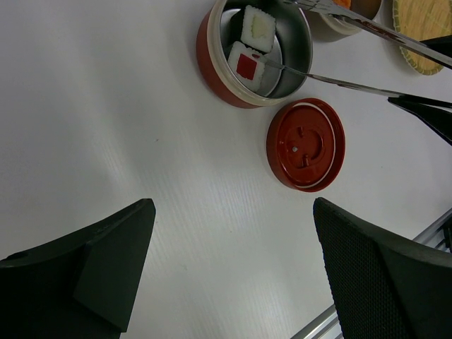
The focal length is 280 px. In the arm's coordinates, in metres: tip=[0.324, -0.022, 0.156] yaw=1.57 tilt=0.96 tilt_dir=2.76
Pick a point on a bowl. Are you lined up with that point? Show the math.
Bowl: at (292, 47)
Spot straight below the gripper: (167, 188)
Offset right in the picture ≈ 0.133 m
Offset up in the picture ≈ 0.154 m
Picture right, in the arm's axes = (cos(yaw), sin(yaw)) = (cos(1.57), sin(1.57)) = (0.001, 1.000)
Picture up, in the arm's axes = (-sin(yaw), cos(yaw)) = (-1.000, 0.001)
Move = offset right × picture right + offset up × picture up = 0.133 × (0.001, 1.000) + 0.154 × (-1.000, 0.001) = (-0.154, 0.133) m
Target = tip + move = (0.324, -0.022) + (-0.154, 0.133) = (0.170, 0.111) m
Length of the move = √((-0.154)² + 0.133²) = 0.203 m
Lined up (within 0.02 m)? 0.203 ≥ 0.02, so no
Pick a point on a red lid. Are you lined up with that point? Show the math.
Red lid: at (305, 137)
Spot straight below the gripper: (167, 188)
Offset right in the picture ≈ 0.177 m
Offset up in the picture ≈ 0.059 m
Picture right, in the arm's axes = (cos(yaw), sin(yaw)) = (cos(1.57), sin(1.57)) = (0.001, 1.000)
Picture up, in the arm's axes = (-sin(yaw), cos(yaw)) = (-1.000, 0.001)
Move = offset right × picture right + offset up × picture up = 0.177 × (0.001, 1.000) + 0.059 × (-1.000, 0.001) = (-0.059, 0.177) m
Target = tip + move = (0.324, -0.022) + (-0.059, 0.177) = (0.265, 0.155) m
Length of the move = √((-0.059)² + 0.177²) = 0.187 m
Lined up (within 0.02 m)? 0.187 ≥ 0.02, so no
